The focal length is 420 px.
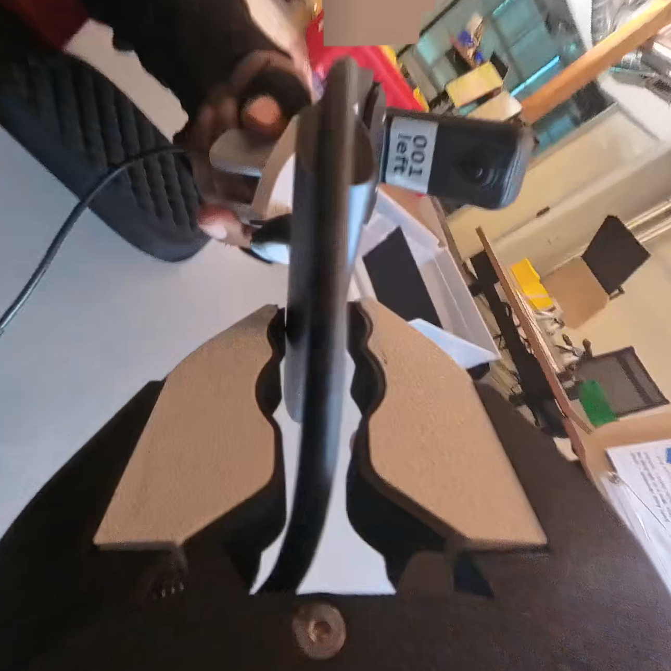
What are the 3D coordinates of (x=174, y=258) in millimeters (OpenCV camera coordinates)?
(-129, -60, 325)

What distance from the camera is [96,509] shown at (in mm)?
66

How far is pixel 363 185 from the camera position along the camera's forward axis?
10.2 centimetres

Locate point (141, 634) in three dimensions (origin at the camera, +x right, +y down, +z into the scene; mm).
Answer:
(-23, 35, 48)

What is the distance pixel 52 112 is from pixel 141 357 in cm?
18.1

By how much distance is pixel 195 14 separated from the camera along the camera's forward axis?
244 millimetres

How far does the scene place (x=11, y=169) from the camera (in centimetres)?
25.6

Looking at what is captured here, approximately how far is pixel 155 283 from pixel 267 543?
10.71 inches

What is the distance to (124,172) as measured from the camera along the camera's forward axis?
0.31m

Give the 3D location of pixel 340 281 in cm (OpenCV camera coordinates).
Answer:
(0.1, -1.3, 10.2)

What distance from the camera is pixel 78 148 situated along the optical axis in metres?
0.28

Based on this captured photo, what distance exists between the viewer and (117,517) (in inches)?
2.55

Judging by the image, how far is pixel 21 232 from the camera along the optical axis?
242mm

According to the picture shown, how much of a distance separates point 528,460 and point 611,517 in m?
0.01

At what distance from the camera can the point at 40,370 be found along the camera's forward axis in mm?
214
